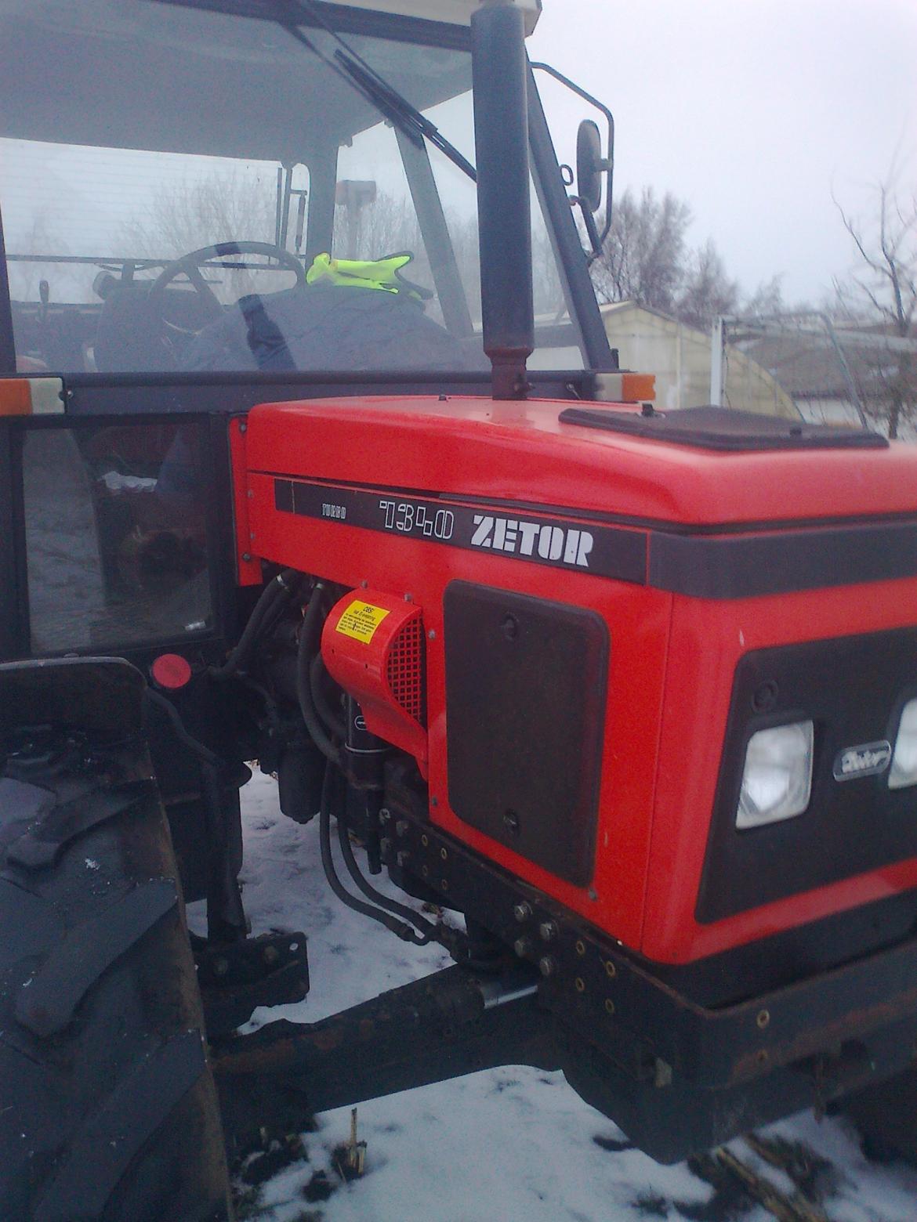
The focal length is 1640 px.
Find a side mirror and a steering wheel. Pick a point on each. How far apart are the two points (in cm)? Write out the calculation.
Side mirror: at (591, 166), depth ≈ 389.5 cm
Steering wheel: at (204, 258), depth ≈ 373.7 cm
Difference across the image ≈ 92.6 cm
Depth difference = 389.5 − 373.7 = 15.8 cm
Distance = √(difference across the image² + depth difference²) = √(92.6² + 15.8²) = 93.9 cm
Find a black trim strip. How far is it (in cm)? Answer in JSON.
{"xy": [472, 527], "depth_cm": 276.7}
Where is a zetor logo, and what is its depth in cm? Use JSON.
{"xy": [533, 539], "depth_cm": 263.5}
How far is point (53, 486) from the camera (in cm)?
350.2
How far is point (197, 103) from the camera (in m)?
3.809
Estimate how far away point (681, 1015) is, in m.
2.458
